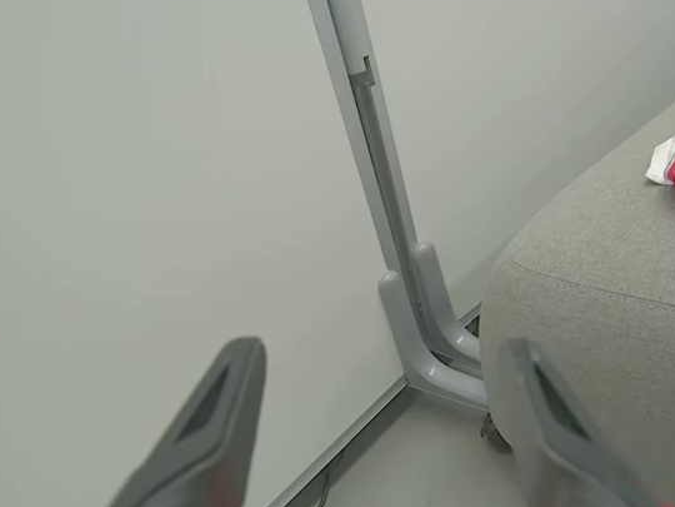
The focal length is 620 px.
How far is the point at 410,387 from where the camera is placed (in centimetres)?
97.0

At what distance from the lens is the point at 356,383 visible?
80.7 centimetres

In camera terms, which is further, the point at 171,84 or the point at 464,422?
the point at 464,422

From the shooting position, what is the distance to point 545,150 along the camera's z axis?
1.03m

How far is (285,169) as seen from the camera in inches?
27.03

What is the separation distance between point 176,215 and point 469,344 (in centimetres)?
48.5

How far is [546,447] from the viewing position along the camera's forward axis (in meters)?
0.08

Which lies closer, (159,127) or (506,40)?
(159,127)

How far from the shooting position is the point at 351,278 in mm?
774

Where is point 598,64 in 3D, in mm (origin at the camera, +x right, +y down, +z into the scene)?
(468, -341, 1094)

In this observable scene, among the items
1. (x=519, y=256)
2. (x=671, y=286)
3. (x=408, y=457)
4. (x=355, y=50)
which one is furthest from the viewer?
(x=408, y=457)

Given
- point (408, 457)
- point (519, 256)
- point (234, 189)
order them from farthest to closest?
point (408, 457)
point (234, 189)
point (519, 256)

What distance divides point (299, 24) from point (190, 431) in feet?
2.11

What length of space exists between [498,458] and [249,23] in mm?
601

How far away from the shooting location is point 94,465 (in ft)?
1.93

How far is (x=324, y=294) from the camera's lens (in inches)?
29.49

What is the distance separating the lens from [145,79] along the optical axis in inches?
22.66

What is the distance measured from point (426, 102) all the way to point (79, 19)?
0.43 metres

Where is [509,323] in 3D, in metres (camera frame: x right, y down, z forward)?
(0.163, 0.066, 0.569)

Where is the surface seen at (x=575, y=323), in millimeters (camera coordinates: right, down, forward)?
(202, 59, 502)

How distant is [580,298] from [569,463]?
0.46 meters

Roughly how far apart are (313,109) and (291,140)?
1.76 inches

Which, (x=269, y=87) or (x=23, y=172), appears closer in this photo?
(x=23, y=172)
